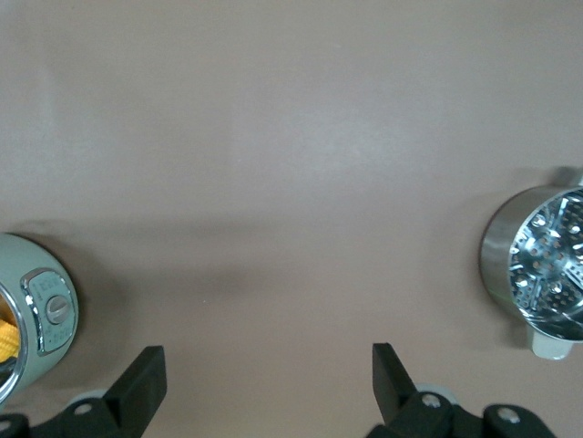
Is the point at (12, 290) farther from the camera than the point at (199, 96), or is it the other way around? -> the point at (199, 96)
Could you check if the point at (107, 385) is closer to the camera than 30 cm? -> no
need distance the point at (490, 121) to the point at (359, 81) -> approx. 22.1 cm
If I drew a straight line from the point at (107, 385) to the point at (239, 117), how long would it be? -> approx. 50.7 cm
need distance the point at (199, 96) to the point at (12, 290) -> approx. 37.0 cm
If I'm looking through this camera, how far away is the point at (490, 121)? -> approx. 56.1 cm
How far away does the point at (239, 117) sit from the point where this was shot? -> approx. 55.4 cm
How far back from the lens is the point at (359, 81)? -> approx. 55.0 cm
